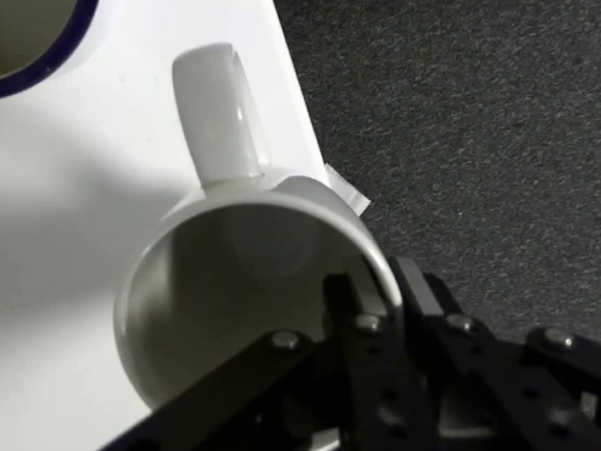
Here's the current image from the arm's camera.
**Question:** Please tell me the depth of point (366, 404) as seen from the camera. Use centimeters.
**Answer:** It's about 9.4 centimeters away.

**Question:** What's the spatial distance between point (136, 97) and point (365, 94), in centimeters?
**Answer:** It comes to 97.6 centimeters.

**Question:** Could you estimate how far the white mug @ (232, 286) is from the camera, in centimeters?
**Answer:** Roughly 21.2 centimeters from the viewpoint.

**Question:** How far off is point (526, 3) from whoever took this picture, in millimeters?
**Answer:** Point (526, 3) sits about 1191 millimeters away.

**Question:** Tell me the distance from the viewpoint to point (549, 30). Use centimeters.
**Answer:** 121.2 centimeters.

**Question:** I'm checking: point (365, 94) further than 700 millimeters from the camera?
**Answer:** yes

